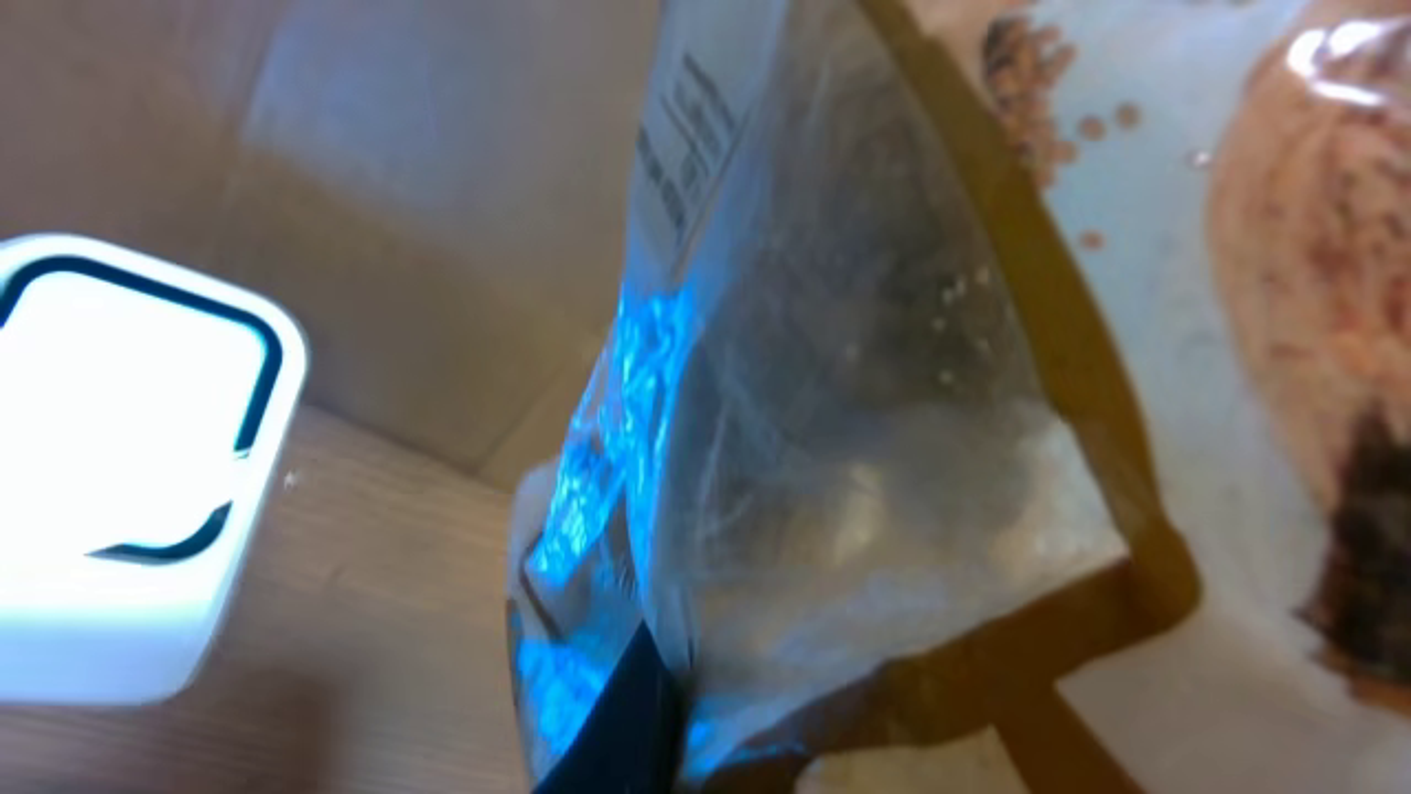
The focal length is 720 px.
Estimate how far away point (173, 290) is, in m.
0.228
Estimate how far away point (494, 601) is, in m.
0.332
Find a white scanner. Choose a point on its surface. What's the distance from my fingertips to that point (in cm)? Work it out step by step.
Where the fingertips would meet: pixel (697, 656), depth ≈ 9.5 cm
White scanner: pixel (133, 462), depth ≈ 20.8 cm
Ahead = object depth − fingertip depth = 20.8 − 9.5 = 11.3 cm
Right of the fingertips ≈ -16.6 cm
Down from the fingertips ≈ -1.5 cm
Total distance = √(ahead² + right² + down²) = √(11.3² + (-16.6)² + (-1.5)²) = 20.1 cm
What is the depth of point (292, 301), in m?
0.304
